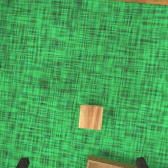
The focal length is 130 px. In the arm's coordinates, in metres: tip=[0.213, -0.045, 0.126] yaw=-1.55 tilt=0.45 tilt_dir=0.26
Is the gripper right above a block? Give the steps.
Block: at (90, 117)
Spot straight below the gripper: (88, 140)
Error right in the image ≈ 0.004 m
Error up in the image ≈ 0.033 m
Image right, in the arm's axes = (cos(yaw), sin(yaw)) = (cos(-1.55), sin(-1.55)) = (0.021, -1.000)
Image up, in the arm's axes = (-sin(yaw), cos(yaw)) = (1.000, 0.021)
Move = error right × image right + error up × image up = 0.004 × (0.021, -1.000) + 0.033 × (1.000, 0.021) = (0.033, -0.003) m
New position = tip + move = (0.213, -0.045) + (0.033, -0.003) = (0.246, -0.048) m
Length of the move = √(0.033² + (-0.003)²) = 0.033 m
Lined up (within 0.02 m)? 0.033 ≥ 0.02, so no
